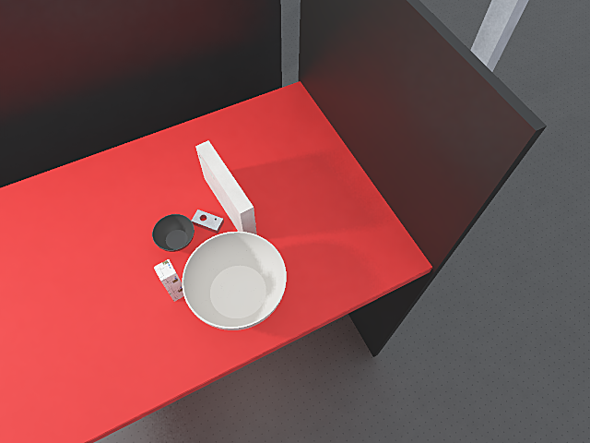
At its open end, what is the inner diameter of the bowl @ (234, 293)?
21.2 centimeters
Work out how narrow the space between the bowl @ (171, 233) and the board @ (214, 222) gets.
1.2 centimeters
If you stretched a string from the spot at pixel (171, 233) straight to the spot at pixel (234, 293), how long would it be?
22.3 centimeters
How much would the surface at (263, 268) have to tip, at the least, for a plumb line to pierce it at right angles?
47 deg
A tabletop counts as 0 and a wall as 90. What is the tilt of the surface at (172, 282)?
90 deg
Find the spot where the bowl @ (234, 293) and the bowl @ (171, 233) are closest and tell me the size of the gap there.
5.5 centimeters
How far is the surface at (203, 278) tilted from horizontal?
51 deg
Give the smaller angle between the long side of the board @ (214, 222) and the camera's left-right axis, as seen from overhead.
22 deg
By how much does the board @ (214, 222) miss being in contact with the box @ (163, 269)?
14.3 centimeters
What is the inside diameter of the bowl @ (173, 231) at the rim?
9.4 centimeters
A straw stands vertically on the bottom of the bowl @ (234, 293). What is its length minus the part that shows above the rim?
8.2 centimeters
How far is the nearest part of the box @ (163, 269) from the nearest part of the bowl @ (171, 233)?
6.1 centimeters
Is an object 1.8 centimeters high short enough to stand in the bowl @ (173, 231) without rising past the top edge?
yes
